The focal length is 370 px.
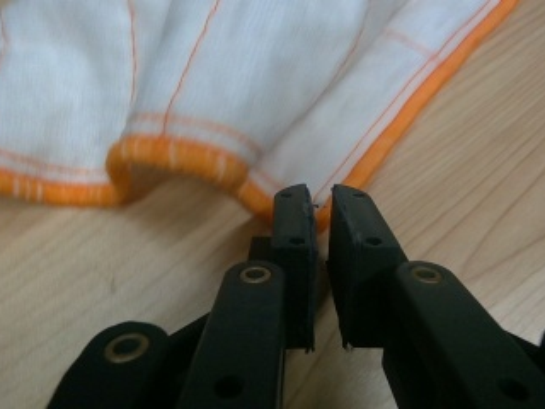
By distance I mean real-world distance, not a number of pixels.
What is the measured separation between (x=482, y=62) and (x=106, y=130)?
149 mm

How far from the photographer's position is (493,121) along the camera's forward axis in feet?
0.449

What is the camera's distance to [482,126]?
0.446ft

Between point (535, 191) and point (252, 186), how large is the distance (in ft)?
0.317

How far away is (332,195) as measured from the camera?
3.79 inches

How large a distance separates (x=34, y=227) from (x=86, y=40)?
63mm

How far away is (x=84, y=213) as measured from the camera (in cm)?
12.2

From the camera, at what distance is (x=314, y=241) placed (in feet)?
0.264

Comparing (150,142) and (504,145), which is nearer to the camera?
(150,142)

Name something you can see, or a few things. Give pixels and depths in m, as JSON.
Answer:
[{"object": "orange hem", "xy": [179, 161], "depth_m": 0.100}]

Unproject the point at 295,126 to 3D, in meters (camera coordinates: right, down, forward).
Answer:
(0.008, -0.027, 0.130)

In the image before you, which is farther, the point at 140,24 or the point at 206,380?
the point at 140,24

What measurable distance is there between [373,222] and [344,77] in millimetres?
79

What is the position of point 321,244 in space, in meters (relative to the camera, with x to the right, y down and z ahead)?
(0.013, 0.011, 0.101)

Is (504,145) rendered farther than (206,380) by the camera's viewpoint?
Yes

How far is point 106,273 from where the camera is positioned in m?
0.112

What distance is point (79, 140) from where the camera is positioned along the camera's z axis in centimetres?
12.1

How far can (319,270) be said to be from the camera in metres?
0.098
